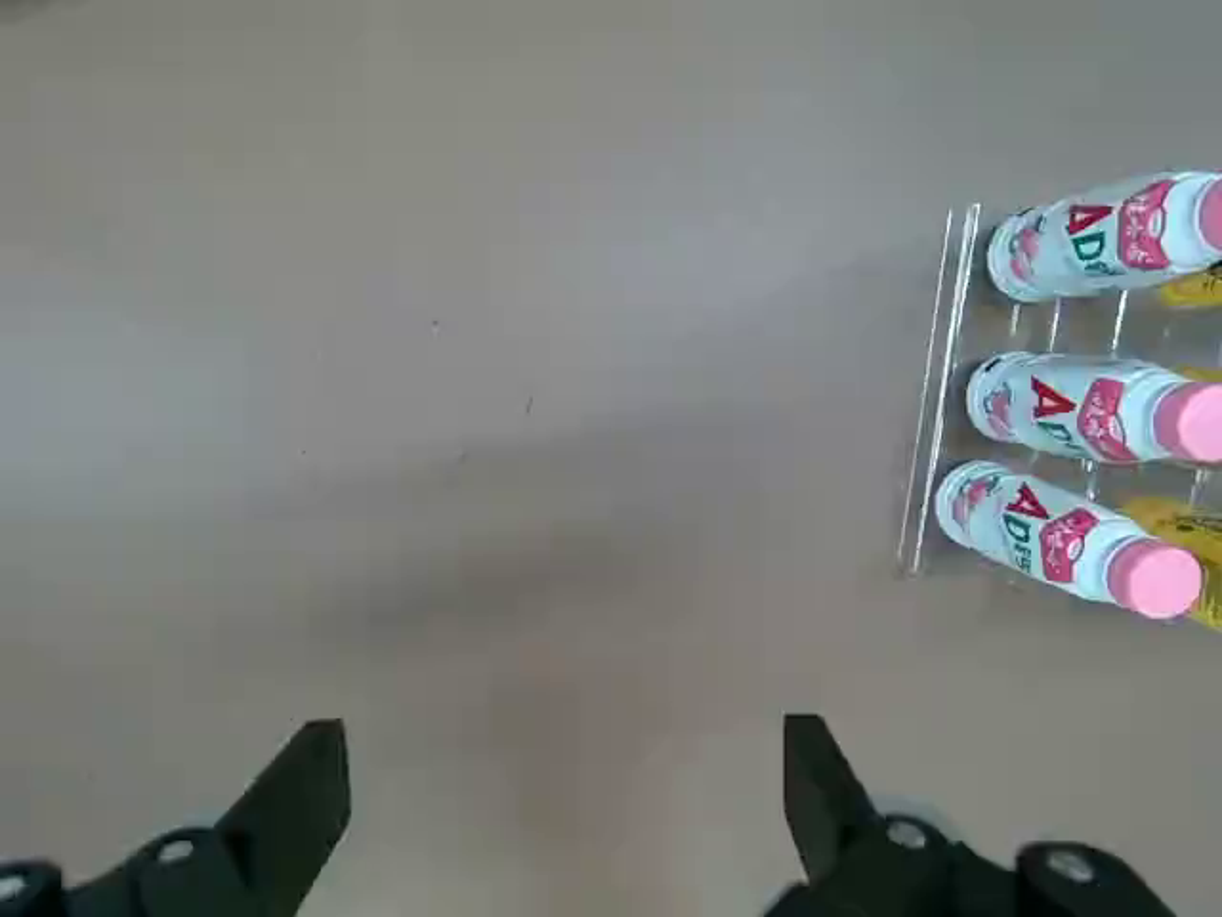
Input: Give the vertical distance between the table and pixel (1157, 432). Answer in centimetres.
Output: 20.5
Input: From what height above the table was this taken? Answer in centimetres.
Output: 59.8
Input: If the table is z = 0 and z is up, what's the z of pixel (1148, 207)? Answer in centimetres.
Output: 18.2
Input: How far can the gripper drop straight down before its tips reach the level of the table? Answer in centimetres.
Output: 45.3
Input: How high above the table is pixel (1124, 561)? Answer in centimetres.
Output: 20.9
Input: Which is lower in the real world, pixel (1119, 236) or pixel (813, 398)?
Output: pixel (813, 398)
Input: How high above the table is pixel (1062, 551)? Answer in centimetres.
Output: 17.4
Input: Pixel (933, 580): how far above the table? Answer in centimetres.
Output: 0.0
